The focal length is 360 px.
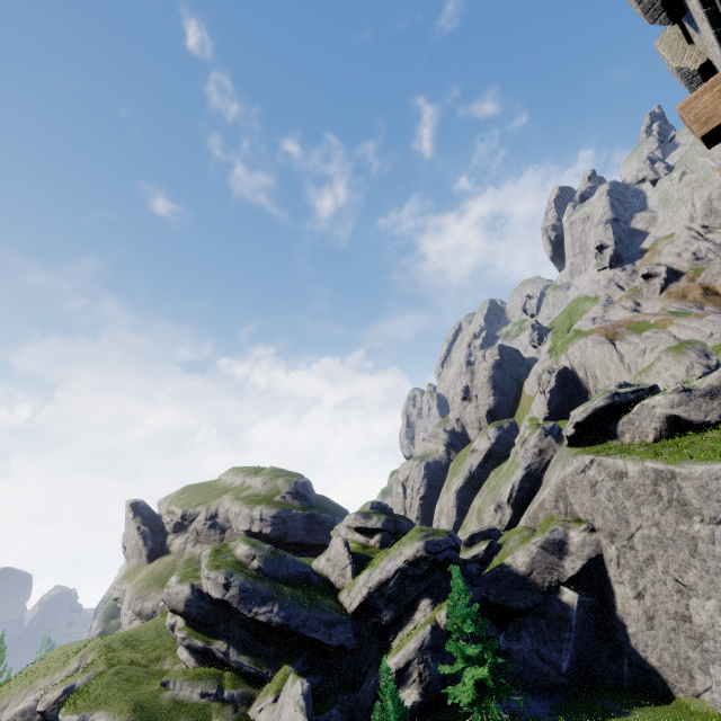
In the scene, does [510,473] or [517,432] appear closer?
[510,473]

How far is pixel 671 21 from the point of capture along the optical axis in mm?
8297

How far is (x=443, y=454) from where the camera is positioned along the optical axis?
78.5 meters

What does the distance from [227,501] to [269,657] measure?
35.3 metres

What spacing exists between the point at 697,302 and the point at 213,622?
8001 cm

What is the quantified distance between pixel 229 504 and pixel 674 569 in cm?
5901

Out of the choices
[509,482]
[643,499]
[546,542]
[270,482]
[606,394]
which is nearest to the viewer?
[643,499]

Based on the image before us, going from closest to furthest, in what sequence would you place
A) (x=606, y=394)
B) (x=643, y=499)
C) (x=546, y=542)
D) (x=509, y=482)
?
(x=643, y=499) < (x=546, y=542) < (x=606, y=394) < (x=509, y=482)

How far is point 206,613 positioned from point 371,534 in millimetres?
18267

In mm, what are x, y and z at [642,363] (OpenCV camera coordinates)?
(40584, 405, 51844)

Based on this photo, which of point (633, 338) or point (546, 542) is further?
point (633, 338)

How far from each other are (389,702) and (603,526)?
2762 cm

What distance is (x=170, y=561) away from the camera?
2297 inches

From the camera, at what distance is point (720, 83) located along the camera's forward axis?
3.59m

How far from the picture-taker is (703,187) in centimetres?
7750

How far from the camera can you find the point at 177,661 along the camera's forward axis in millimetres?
33719

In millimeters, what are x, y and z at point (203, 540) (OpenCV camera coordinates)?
(-26292, 30062, 60312)

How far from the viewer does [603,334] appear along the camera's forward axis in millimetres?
61375

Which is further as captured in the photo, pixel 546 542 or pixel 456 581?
pixel 546 542

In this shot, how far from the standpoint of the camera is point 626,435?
35.0m

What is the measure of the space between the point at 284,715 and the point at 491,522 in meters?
30.8

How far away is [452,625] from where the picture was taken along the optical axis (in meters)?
24.6

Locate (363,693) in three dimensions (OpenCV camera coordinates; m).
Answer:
(0.23, 27.17, 29.42)
